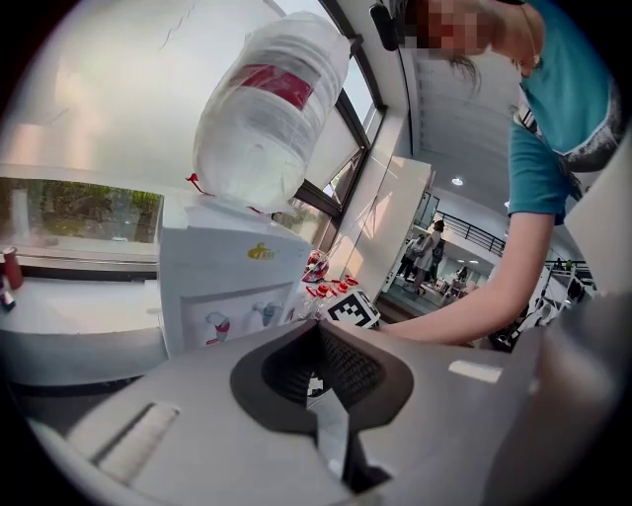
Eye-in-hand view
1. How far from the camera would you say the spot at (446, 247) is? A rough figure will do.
~482 cm
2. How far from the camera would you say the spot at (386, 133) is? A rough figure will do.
~131 cm
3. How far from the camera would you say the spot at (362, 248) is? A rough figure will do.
~143 cm
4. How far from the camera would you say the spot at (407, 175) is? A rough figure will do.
~122 cm
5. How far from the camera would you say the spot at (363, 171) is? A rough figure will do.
~144 cm
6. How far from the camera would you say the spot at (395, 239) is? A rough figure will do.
~128 cm
